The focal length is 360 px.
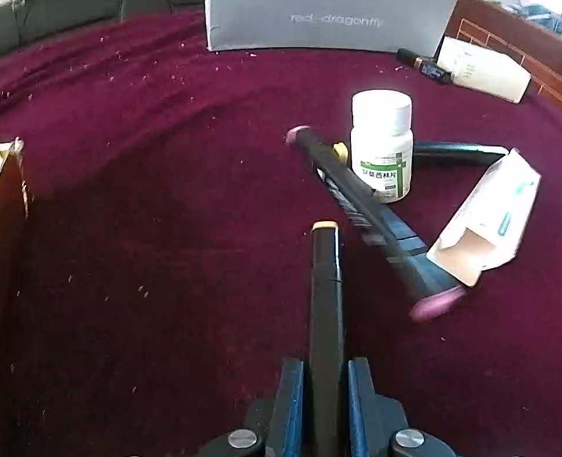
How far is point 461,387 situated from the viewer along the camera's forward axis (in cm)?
12.1

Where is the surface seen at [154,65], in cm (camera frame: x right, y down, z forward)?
(-13.5, -17.4, 33.5)

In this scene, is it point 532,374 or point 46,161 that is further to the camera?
point 46,161

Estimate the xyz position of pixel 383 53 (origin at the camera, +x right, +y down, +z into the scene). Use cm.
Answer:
(12.0, -22.2, 39.8)

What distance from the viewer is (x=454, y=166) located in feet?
0.752

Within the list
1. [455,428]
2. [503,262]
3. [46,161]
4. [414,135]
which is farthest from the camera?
[414,135]

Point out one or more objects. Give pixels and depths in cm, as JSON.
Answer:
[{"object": "long grey cardboard box", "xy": [329, 10], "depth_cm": 33.9}, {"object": "black marker", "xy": [325, 352], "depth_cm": 11.4}]

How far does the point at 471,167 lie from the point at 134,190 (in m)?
0.225

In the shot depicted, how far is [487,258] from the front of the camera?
0.159 m

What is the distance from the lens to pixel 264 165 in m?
0.215

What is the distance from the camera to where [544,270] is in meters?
0.169

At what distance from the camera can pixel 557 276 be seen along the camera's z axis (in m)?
0.166

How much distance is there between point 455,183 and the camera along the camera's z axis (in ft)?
0.707

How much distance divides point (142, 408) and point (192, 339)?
0.034 metres

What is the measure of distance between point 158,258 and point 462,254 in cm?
14.7

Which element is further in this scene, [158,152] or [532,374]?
[158,152]

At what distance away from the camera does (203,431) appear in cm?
10.9

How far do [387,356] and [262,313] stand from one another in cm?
5.4
